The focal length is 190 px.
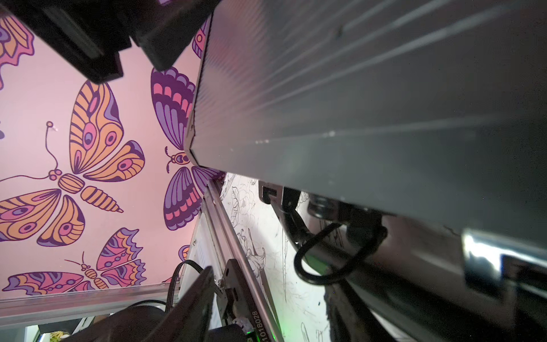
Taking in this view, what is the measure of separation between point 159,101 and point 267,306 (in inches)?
14.13

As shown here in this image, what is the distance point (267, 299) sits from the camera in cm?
20.2

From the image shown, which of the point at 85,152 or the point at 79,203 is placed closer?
the point at 85,152

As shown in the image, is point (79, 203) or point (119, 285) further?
point (119, 285)

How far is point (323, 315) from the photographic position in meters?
0.144

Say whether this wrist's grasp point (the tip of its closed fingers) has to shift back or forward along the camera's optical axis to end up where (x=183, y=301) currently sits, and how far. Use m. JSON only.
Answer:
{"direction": "back", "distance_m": 0.024}

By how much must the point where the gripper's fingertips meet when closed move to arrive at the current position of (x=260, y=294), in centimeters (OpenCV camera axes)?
(-0.9, 8.0, 11.8)

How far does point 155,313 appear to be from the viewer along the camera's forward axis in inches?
6.56

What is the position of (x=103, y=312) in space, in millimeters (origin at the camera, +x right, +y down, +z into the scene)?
(-363, 297, 421)

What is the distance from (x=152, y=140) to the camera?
37.5 centimetres

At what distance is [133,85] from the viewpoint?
0.332m

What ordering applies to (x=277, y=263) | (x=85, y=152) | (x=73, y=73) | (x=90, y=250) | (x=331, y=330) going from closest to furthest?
(x=331, y=330)
(x=277, y=263)
(x=73, y=73)
(x=85, y=152)
(x=90, y=250)

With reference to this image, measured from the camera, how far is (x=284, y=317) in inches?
6.99

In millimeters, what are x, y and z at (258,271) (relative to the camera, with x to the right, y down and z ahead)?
(-11, 112, 224)

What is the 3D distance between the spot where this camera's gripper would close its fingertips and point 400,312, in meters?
0.062

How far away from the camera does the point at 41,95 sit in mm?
288

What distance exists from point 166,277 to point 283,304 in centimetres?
44.7

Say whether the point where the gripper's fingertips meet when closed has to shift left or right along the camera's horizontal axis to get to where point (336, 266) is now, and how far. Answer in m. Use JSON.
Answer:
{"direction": "right", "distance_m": 0.040}

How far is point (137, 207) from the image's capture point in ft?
1.330

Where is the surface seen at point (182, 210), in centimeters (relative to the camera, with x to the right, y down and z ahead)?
(-20.4, 9.4, 45.6)

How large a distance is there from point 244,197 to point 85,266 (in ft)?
1.290

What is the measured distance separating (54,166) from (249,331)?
0.399 metres

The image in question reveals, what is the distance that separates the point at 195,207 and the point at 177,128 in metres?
0.184

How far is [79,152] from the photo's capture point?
0.331 m

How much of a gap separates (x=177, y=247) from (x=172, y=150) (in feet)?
0.785

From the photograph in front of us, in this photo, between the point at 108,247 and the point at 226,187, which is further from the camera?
the point at 108,247

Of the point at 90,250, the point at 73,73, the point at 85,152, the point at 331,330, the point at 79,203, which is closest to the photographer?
the point at 331,330
